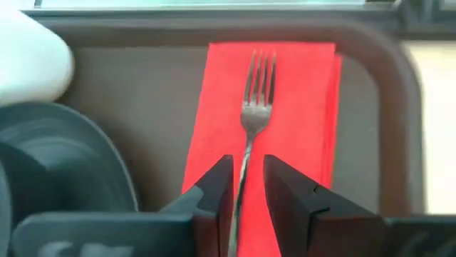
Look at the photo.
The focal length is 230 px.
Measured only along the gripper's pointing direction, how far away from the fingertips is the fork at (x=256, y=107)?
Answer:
~3.5 in
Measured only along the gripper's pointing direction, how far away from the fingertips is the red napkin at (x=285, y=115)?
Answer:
~3.1 in
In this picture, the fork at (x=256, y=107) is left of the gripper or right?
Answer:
right
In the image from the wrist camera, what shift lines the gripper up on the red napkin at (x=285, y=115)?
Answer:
1.4 in to the right / 0.0 in up
